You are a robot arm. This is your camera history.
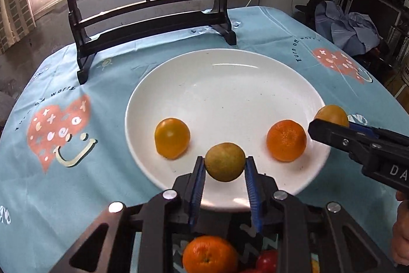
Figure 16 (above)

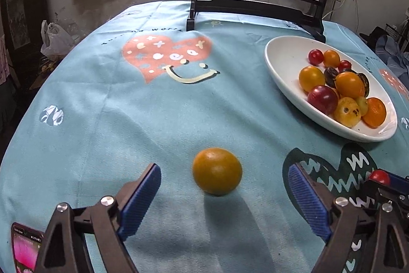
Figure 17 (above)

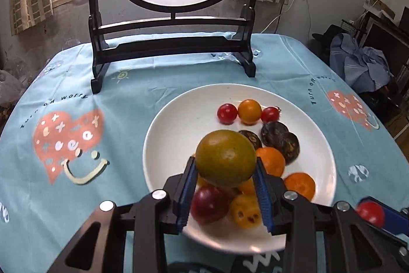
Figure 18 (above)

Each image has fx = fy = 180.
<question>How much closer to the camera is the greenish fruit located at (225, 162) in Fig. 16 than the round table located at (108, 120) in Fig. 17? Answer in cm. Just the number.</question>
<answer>6.5</answer>
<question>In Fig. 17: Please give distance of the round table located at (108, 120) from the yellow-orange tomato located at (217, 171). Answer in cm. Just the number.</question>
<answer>14.0</answer>
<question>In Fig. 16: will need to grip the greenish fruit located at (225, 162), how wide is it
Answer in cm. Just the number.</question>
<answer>2.7</answer>
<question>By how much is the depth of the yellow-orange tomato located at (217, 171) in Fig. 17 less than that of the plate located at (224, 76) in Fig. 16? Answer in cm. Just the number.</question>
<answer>16.1</answer>
